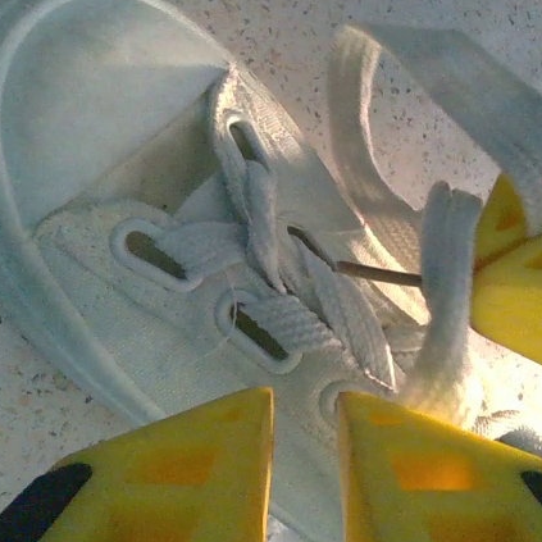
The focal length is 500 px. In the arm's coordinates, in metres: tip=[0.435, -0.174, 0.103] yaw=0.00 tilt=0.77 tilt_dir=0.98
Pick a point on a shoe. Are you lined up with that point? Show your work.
Shoe: pixel (160, 229)
Where the gripper would land if lowered vertically: (243, 392)
Gap right in the picture ~ -0.021 m
Gap up in the picture ~ 0.039 m
Picture right, in the arm's axes = (cos(yaw), sin(yaw)) = (cos(0.00), sin(0.00)) = (1.000, 0.000)
Picture up, in the arm's axes = (-sin(yaw), cos(yaw)) = (0.000, 1.000)
Move = gap right * picture right + gap up * picture up = -0.021 * (1.000, 0.000) + 0.039 * (0.000, 1.000) = (-0.021, 0.039) m
Target = tip + move = (0.435, -0.174) + (-0.021, 0.039) = (0.414, -0.135) m
Distance to move = sqrt((-0.021)**2 + 0.039**2) = 0.044 m
Lined up (within 0.02 m)? 0.044 >= 0.02, so no
